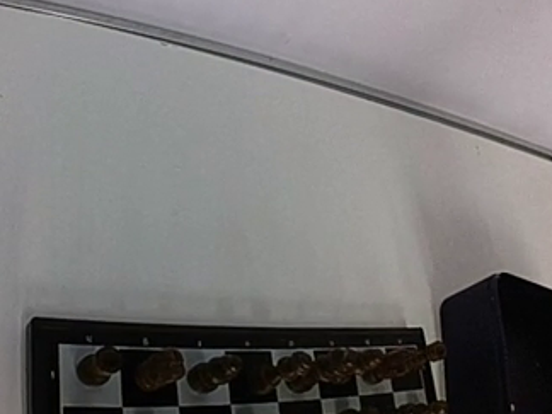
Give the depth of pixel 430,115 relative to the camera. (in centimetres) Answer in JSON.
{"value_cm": 63.1}
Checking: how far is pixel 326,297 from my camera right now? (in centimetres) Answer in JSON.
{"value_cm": 40.7}
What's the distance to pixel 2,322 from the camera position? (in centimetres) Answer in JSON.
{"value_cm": 27.8}
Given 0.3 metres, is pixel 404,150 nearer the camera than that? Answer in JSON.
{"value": false}
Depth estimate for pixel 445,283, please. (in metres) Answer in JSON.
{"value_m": 0.488}
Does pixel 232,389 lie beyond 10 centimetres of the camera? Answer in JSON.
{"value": true}
